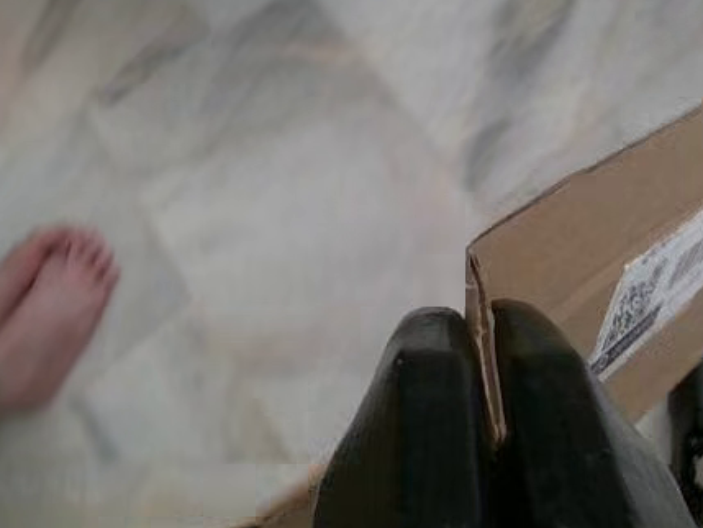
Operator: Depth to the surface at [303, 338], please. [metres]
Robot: It's 0.746 m away.
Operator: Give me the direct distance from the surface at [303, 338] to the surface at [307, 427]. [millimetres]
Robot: Best guess: 97 mm.
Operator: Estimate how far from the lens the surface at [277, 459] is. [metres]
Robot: I'd say 0.739 m.
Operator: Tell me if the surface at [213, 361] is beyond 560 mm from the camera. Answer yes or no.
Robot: yes
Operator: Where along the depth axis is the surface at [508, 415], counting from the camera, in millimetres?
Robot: 68 mm or so.
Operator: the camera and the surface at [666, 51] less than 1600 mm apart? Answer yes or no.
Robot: yes
